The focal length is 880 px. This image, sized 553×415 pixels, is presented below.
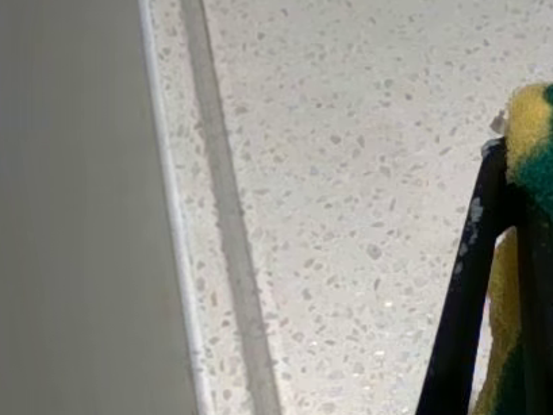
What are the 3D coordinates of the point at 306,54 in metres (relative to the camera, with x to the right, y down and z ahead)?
(0.014, -0.065, 0.379)

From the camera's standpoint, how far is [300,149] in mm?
358

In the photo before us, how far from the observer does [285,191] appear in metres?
0.351

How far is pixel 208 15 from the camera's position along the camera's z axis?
1.316ft

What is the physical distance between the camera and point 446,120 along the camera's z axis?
1.143 feet

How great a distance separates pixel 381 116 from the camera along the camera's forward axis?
1.168 ft

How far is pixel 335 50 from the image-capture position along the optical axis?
14.86 inches

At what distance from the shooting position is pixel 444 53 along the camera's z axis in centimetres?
36.4

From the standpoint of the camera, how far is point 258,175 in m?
0.357

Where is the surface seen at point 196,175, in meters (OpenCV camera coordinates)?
(-0.028, -0.012, 0.345)

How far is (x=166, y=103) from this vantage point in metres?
0.365

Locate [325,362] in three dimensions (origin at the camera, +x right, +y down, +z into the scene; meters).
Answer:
(0.018, 0.055, 0.315)
